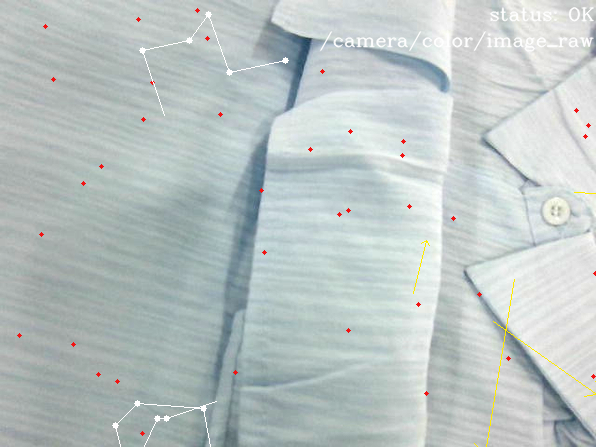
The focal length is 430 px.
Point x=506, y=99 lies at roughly 8 in from the camera.
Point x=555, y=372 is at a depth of 7 in.
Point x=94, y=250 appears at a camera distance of 6 in.
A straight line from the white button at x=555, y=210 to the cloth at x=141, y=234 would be 7 in long.
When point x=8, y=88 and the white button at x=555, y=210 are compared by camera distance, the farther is the white button at x=555, y=210.
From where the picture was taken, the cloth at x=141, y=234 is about 6 in away.
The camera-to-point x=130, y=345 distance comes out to 6 in.
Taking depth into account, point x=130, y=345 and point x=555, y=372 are 7 in apart.
